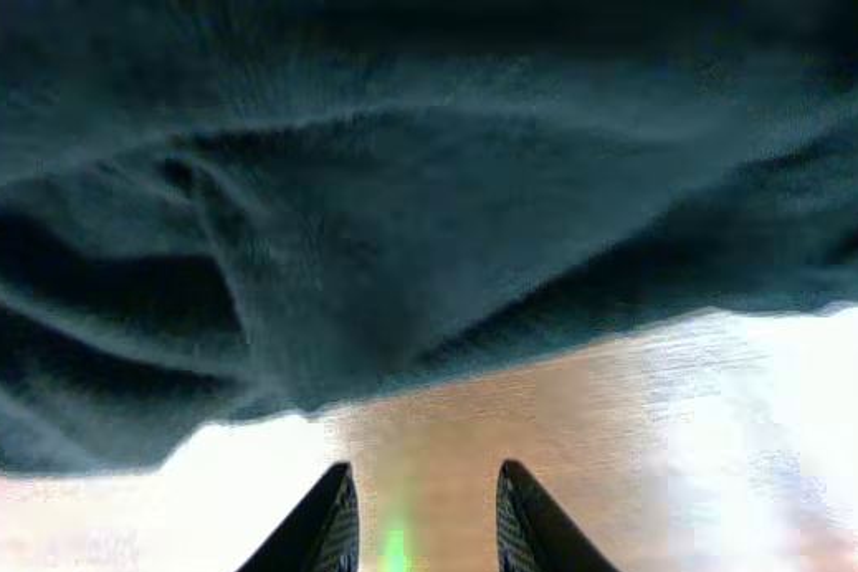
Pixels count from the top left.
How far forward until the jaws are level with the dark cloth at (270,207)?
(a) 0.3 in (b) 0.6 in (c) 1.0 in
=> c
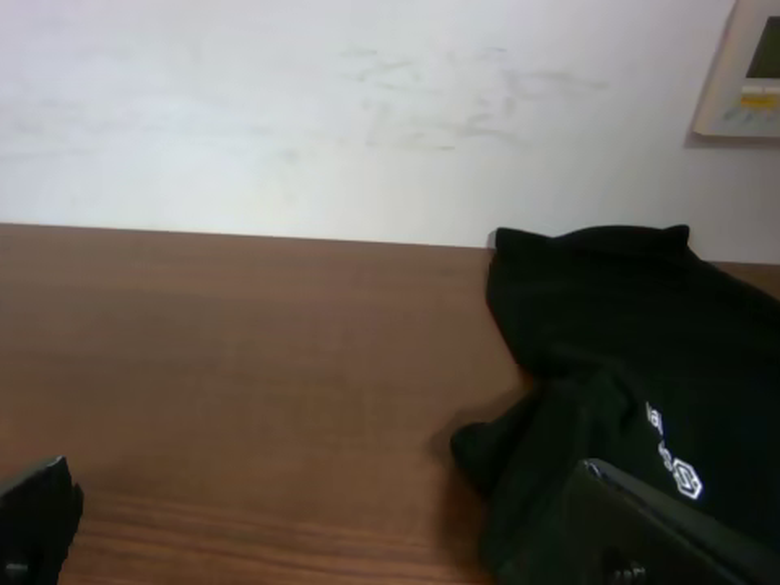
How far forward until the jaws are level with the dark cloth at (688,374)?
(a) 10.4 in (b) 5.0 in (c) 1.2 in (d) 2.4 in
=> a
